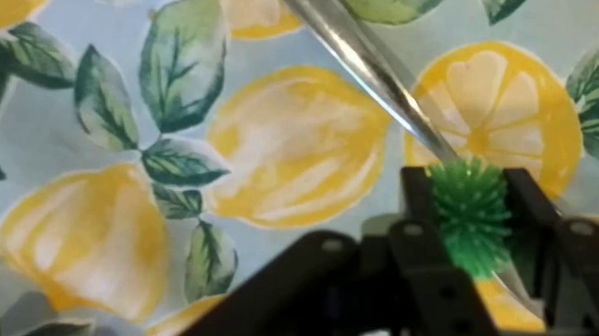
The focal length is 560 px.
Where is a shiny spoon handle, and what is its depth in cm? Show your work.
Pixel: (318, 7)
Edge pixels: (331, 53), (362, 25)
Span in the image = √((362 − 331)² + (53 − 25)²) = 42 px
Actual span ≈ 1.6 cm
Depth = focal length × actual span ÷ span in the image = 560 × 1.6 ÷ 42 = 21.3 cm
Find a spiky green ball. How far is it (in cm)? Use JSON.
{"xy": [468, 181], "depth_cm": 16.3}
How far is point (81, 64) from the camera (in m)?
0.227
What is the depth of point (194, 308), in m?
0.241
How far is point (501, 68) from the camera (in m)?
0.223
